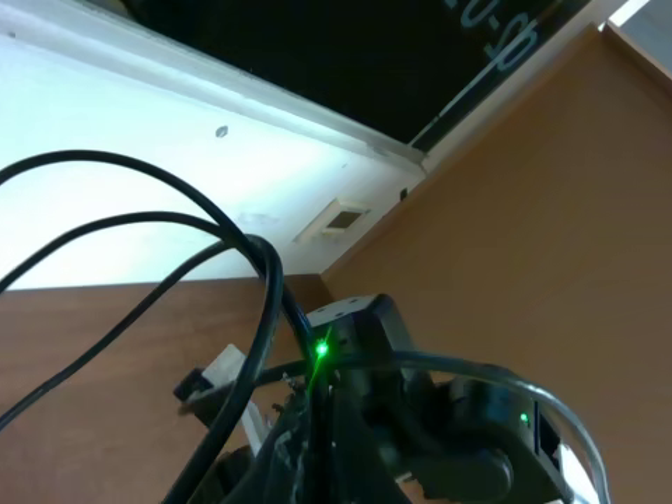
Estimate the distance from the camera to the point at (324, 69). Use millimetres.
=> 695 millimeters from the camera.
Which one is more distant from the lens: the point at (125, 90) or the point at (576, 66)?
=> That's the point at (576, 66).
Is it the point at (37, 118) or the point at (405, 91) that's farther from the camera?
=> The point at (405, 91), I'd say.
Give me the depth of the point at (513, 479). Use millimetres.
=> Roughly 250 millimeters from the viewpoint.
Camera distance of the point at (445, 44)? Use millimetres.
=> Its depth is about 787 millimeters.
Determine the distance from the point at (405, 91) to the point at (445, 44). Use millimetres.
=> Best guess: 106 millimeters.
Estimate how far the point at (125, 90) lies from the point at (513, 479) in the physical scene. Use millimetres.
=> About 457 millimeters, straight-line.
